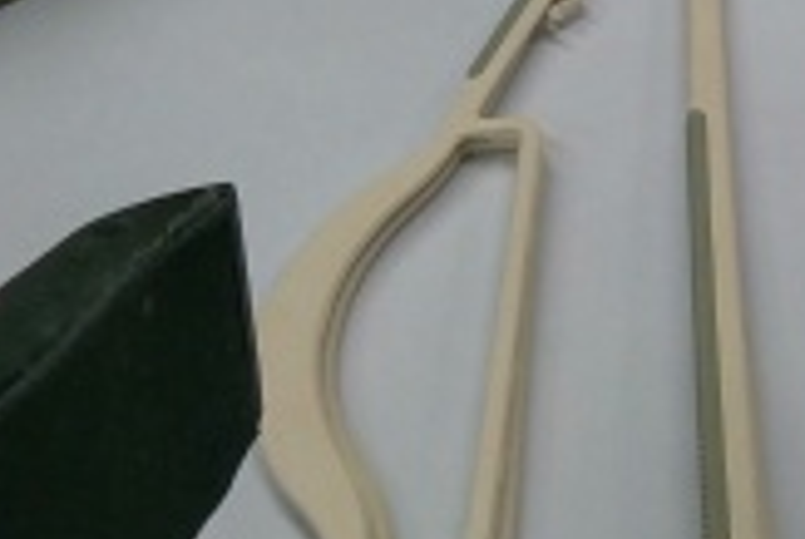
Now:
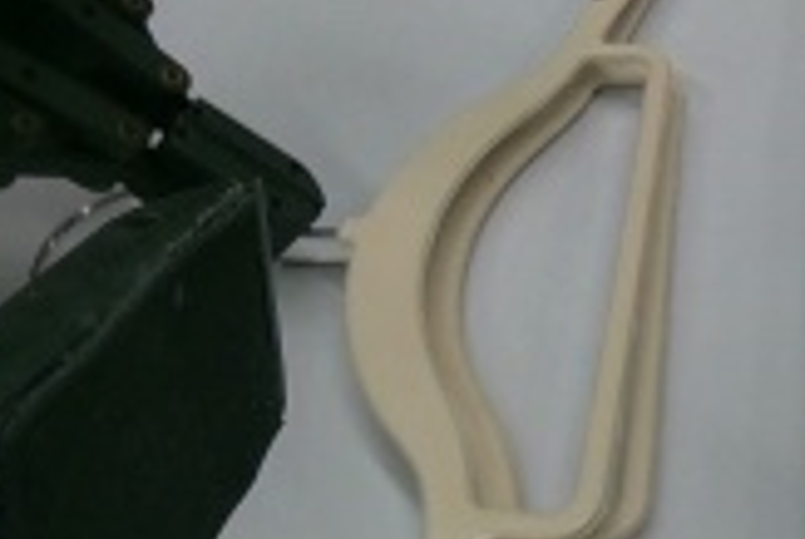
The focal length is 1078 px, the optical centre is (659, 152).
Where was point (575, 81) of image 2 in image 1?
[451, 155]
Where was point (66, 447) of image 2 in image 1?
on the gripper
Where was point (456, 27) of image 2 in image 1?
[333, 103]
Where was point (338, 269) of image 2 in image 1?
hidden
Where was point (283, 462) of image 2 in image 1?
hidden
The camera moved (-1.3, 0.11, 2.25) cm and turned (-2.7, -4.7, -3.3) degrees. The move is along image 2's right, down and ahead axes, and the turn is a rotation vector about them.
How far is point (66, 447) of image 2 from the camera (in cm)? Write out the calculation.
Same point in image 1: it moves with the camera, so can't triangulate
Estimated depth ≈ 6.4 cm
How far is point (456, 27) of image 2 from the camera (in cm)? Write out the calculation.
Same point in image 1: (333, 103)
Lens distortion: small
Without the rotation = (333, 103) rotated by (2.7, 4.7, 3.3) degrees = (431, 38)
Parallax in x = 431 - 456 = -25 px
Pixels from centre = 431 - 659 = -228 px
Depth = (focal length * move right - pixels from centre * move ahead) / parallax = (1078 * (-1.3) - (-228) * 2.25) / (-25) = (-1401.4 - (-513)) / (-25) = -888.4 / (-25) = 35.5 cm
